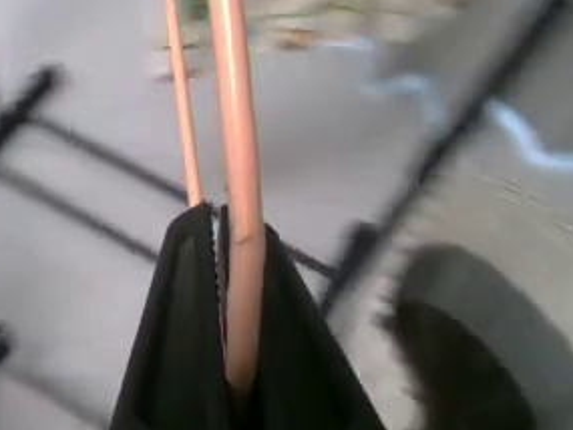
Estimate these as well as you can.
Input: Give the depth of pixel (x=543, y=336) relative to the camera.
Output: about 939 millimeters
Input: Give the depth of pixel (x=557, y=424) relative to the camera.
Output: about 954 millimeters
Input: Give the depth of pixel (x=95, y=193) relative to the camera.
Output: about 1222 millimeters
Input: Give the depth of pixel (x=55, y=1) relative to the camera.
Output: about 1432 millimeters
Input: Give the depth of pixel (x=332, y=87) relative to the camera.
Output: about 1467 millimeters
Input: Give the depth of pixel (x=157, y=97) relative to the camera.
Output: about 1357 millimeters
